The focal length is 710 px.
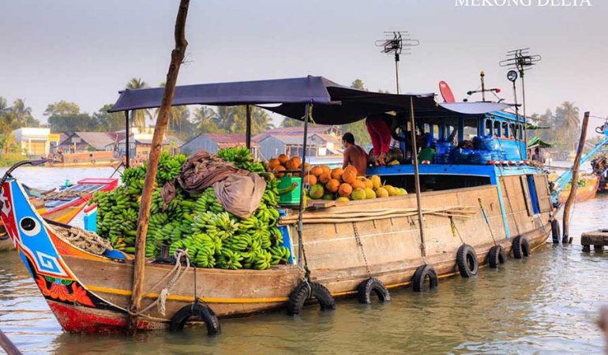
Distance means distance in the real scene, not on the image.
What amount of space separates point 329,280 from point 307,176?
1730 mm

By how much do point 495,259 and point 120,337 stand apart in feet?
23.1

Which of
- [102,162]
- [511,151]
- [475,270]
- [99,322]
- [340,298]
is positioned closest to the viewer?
[99,322]

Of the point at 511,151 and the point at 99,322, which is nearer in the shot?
the point at 99,322

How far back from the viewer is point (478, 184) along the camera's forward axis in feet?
44.8

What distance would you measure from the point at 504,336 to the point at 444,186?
6.27 m

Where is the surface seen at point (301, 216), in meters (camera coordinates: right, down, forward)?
(-0.03, 0.47, 8.46)

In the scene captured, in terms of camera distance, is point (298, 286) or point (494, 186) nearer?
point (298, 286)

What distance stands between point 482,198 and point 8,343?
9729mm

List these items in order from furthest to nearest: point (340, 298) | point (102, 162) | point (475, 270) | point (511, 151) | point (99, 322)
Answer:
point (102, 162) → point (511, 151) → point (475, 270) → point (340, 298) → point (99, 322)

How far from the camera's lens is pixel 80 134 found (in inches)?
2926

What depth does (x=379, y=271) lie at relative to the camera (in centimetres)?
948

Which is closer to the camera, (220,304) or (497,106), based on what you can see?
(220,304)

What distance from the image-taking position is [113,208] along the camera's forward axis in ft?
28.9

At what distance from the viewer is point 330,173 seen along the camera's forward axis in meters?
10.1

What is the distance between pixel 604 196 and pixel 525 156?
1045 inches

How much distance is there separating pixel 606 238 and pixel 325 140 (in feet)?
171

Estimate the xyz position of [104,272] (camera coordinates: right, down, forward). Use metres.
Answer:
(-2.00, 0.95, 7.07)

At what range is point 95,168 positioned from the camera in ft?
252

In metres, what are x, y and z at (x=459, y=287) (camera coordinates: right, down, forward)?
(2.34, 1.66, 10.62)

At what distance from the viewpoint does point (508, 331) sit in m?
8.38

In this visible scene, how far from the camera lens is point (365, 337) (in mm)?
7930

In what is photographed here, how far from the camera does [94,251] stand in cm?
726
